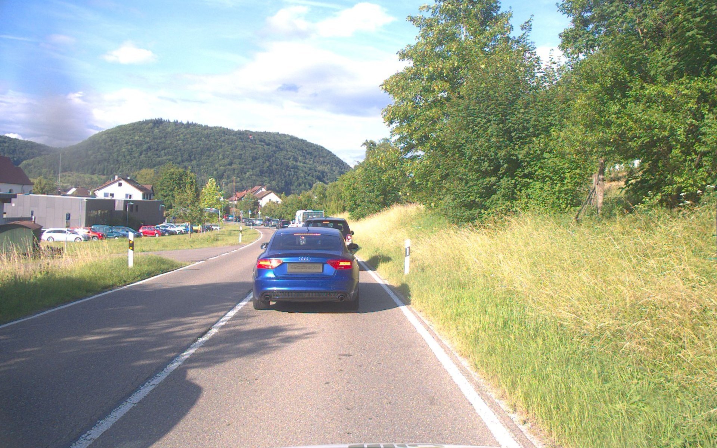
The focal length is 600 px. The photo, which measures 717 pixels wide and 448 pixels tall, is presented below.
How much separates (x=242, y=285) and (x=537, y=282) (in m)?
7.13

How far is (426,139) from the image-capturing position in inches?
1325

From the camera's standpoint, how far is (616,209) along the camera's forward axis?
16.7 m

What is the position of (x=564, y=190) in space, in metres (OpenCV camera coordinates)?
(7.27, -1.04, 21.91)

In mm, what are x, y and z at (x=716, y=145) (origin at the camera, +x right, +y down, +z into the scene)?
(6475, -1308, 11103)

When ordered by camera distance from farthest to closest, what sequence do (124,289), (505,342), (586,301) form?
1. (124,289)
2. (586,301)
3. (505,342)

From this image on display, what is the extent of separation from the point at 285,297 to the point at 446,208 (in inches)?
757

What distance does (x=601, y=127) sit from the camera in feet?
40.4

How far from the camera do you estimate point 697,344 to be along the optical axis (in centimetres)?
576

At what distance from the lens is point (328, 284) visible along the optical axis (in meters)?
9.49

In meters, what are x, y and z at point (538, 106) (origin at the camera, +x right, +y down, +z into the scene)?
(6.67, -4.13, 23.05)

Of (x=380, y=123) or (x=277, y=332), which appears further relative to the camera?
(x=380, y=123)

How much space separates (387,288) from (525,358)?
26.6ft

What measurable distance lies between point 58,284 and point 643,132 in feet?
37.5

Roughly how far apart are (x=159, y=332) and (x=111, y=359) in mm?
1604

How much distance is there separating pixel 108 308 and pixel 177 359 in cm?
458

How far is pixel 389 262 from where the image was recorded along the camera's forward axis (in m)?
20.0

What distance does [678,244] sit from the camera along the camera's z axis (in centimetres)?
936

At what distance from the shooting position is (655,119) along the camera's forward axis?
422 inches

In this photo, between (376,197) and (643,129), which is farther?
(376,197)

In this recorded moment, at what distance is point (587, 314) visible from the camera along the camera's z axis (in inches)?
277

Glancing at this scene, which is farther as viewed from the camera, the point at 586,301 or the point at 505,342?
the point at 586,301

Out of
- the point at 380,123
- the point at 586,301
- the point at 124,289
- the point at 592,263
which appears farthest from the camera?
the point at 380,123
